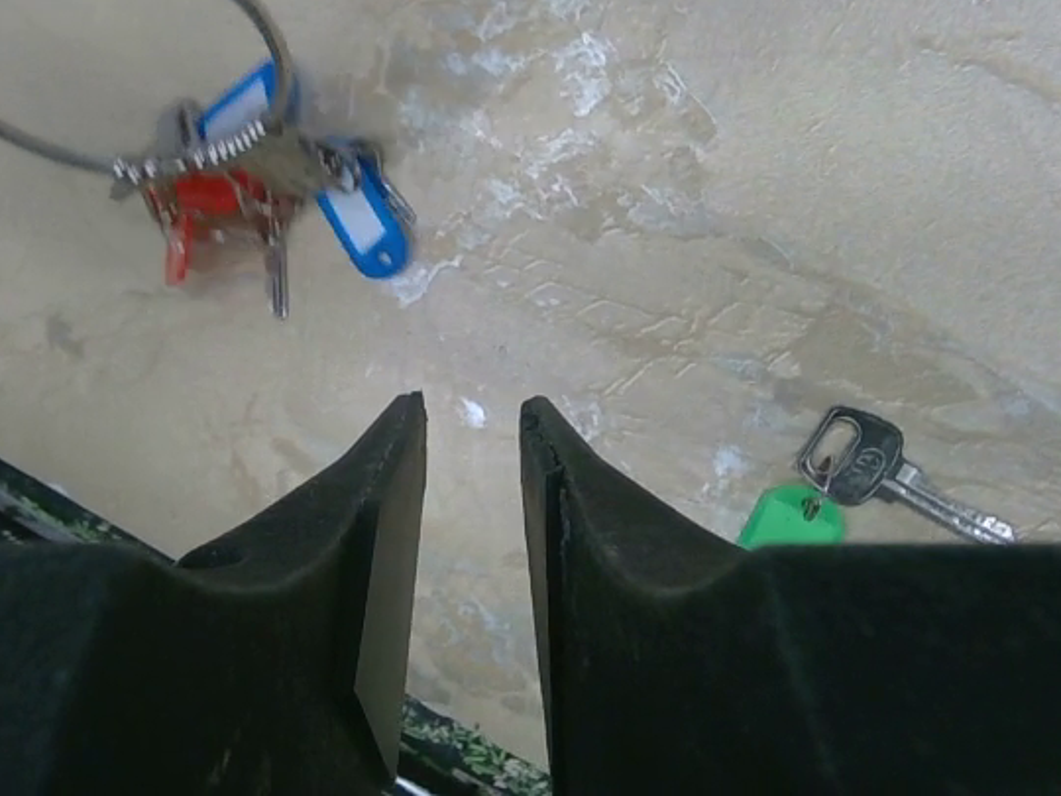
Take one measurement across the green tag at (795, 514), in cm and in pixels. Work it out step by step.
Physical span: about 2.3 cm
Edges: (750, 516), (842, 512)
Apparent span = sqrt((842 - 750)^2 + (516 - 512)^2) = 92 px
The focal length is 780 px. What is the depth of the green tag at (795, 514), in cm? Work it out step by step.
Depth = focal length * physical span / apparent span = 780 * 2.3 / 92 = 19.5 cm
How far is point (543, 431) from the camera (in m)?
0.121
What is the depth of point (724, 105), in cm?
19.8
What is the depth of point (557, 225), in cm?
22.1
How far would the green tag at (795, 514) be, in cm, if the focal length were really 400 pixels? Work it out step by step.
Depth = focal length * physical span / apparent span = 400 * 2.3 / 92 = 10.0 cm
